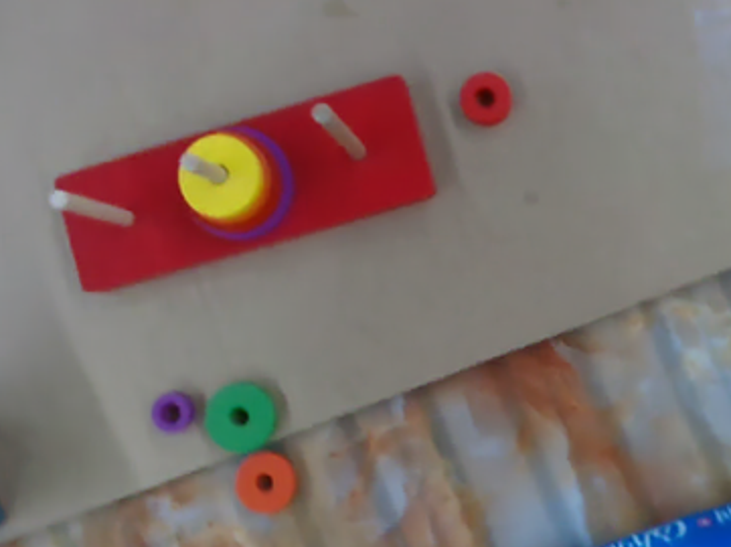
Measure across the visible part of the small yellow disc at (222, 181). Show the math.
Real span ≈ 3.8 cm
Edges: (194, 210), (254, 150)
Apparent span = √((254 - 194)² + (210 - 150)²) = 85 px
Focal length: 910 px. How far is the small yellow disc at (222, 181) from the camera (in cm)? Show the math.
Distance = focal length × real span / apparent span = 910 × 3.8 / 85 = 40.7 cm
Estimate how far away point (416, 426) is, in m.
0.451
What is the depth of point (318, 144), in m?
0.434
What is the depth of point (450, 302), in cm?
44.2
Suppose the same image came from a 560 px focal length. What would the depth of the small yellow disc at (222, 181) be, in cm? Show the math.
Distance = focal length × real span / apparent span = 560 × 3.8 / 85 = 25.0 cm
